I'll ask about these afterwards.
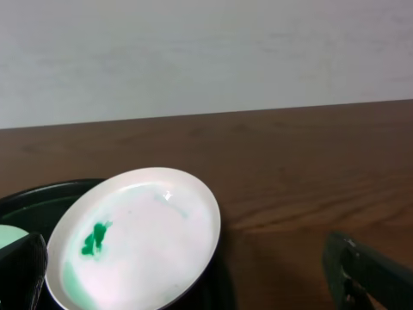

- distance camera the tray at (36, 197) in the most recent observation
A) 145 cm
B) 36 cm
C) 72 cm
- B) 36 cm
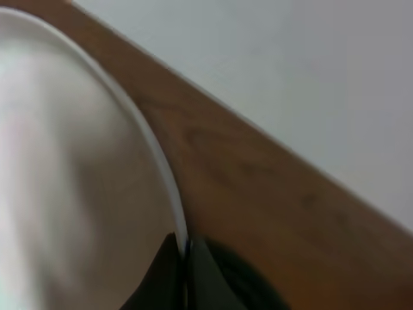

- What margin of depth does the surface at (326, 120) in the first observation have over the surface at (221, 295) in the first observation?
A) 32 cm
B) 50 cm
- A) 32 cm
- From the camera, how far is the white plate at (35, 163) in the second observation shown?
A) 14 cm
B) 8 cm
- A) 14 cm
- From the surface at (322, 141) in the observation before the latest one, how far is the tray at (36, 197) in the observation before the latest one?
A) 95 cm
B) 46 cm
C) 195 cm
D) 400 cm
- B) 46 cm
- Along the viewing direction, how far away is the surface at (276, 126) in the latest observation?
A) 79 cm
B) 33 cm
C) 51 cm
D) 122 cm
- C) 51 cm
